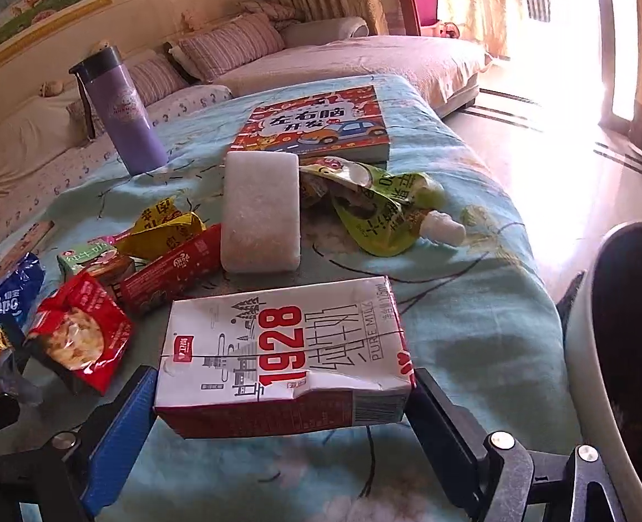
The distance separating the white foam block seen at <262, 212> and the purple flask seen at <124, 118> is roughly 31.2cm.
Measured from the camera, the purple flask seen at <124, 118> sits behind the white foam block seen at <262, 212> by 15.7cm.
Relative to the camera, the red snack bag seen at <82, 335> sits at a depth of 17.0cm.
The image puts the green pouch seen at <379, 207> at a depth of 23.4cm.
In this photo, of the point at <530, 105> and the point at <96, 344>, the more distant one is the point at <530, 105>.
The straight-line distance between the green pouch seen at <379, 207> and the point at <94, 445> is 21.4cm.
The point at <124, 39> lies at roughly 170.0cm from the camera.
